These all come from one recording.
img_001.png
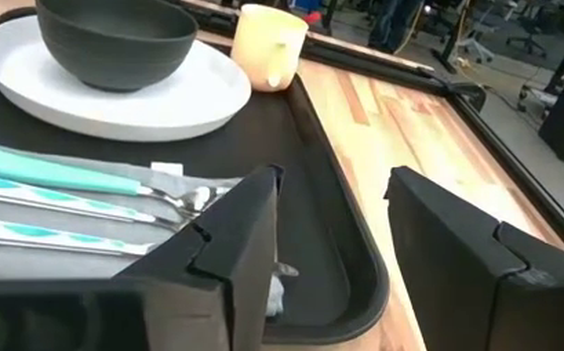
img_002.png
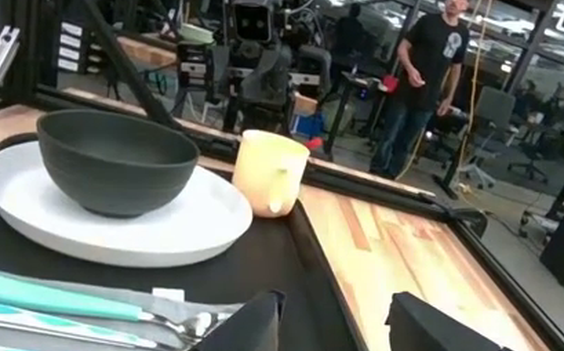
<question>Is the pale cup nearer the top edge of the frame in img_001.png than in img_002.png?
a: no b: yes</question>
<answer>b</answer>
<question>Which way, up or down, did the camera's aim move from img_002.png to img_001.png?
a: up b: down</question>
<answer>b</answer>
